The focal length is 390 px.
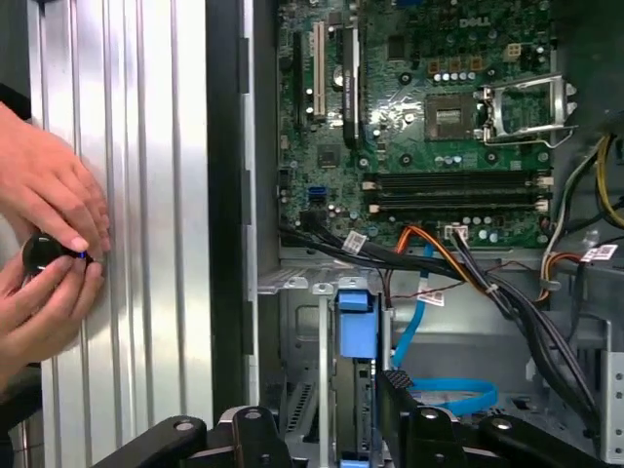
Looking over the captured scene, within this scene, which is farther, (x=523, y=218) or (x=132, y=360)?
(x=132, y=360)

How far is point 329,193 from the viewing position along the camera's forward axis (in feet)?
1.203

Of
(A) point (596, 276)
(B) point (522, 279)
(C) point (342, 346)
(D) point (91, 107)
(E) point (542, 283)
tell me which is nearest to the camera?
(C) point (342, 346)

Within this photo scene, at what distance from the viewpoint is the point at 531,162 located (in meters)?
0.338

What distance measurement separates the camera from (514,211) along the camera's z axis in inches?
13.40

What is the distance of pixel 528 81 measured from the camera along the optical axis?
1.053ft

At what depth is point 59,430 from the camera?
0.445 m

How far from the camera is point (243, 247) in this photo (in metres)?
0.224

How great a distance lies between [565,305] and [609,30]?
0.658 ft

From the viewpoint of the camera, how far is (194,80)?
0.405 metres

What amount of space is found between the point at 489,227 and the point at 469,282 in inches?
2.86

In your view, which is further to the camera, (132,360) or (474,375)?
(132,360)

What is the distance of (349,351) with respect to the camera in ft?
0.749

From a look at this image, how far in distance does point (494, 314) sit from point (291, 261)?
0.657 feet

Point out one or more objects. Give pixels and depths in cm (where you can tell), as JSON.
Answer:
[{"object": "light blue wire", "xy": [409, 331]}, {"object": "ribbed aluminium table", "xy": [146, 195], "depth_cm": 41.8}]

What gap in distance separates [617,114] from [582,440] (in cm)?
24.1

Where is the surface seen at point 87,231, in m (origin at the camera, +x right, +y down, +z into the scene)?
(-0.223, -0.007, 0.384)

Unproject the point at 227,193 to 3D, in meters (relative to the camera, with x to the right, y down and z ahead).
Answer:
(-0.047, -0.025, 0.220)
